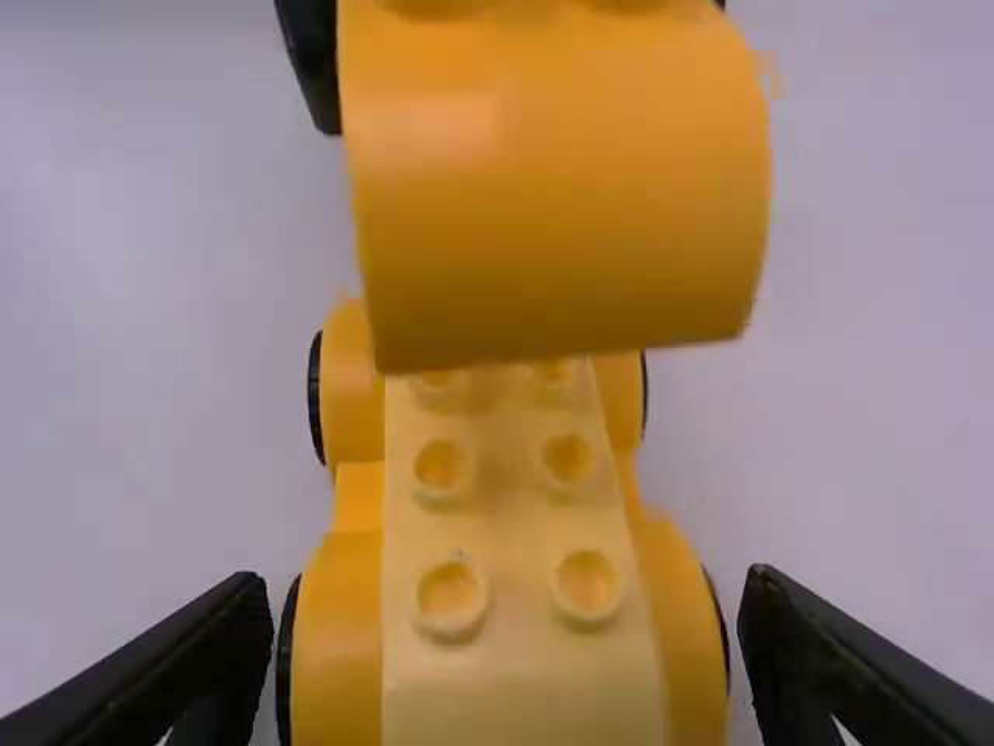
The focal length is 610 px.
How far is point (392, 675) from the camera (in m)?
0.062
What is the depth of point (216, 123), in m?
0.198
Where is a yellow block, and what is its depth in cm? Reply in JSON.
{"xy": [561, 156], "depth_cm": 4.6}
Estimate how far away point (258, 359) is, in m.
0.142
